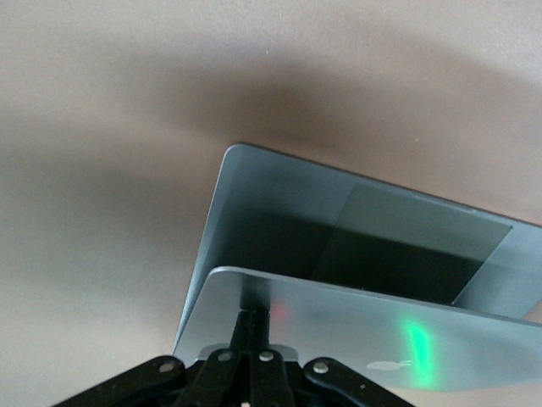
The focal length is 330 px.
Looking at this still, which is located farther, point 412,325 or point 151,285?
point 151,285

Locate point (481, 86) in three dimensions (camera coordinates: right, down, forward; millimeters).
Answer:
(123, -71, 192)

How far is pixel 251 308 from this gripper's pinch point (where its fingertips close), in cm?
1.2

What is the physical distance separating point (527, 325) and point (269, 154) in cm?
17.7

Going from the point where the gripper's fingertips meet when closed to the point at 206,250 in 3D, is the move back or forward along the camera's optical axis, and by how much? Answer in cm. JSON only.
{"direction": "forward", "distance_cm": 6.1}

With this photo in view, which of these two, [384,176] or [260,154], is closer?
[260,154]

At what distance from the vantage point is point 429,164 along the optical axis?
0.707 ft

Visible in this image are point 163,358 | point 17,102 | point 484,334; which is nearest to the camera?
point 163,358

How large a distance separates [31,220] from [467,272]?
1.048 feet

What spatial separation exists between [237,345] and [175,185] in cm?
11.2

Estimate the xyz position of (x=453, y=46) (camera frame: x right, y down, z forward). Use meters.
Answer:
(0.099, -0.088, 0.179)

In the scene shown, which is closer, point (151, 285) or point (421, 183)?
point (421, 183)

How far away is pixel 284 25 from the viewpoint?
0.166m

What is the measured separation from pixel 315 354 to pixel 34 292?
20.6 cm

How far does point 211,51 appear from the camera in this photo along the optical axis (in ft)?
0.552

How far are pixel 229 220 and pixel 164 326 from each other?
0.120 meters

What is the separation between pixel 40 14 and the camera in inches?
6.03

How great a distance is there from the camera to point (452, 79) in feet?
0.617

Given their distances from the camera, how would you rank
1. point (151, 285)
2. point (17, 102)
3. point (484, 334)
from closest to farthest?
point (17, 102)
point (484, 334)
point (151, 285)

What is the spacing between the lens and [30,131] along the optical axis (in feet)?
0.587

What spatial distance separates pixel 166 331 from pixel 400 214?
0.677ft

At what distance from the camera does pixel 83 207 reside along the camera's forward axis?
206 mm

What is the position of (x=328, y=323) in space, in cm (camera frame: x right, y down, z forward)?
(3.0, 6.5, 18.3)

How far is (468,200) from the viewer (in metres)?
0.234

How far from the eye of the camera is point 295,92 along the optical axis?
18.3cm

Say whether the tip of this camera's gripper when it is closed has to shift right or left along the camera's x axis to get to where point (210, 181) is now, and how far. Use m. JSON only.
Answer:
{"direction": "left", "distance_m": 0.029}

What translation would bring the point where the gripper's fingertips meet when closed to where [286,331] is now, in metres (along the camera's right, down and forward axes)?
(0.018, 0.010, 0.027)
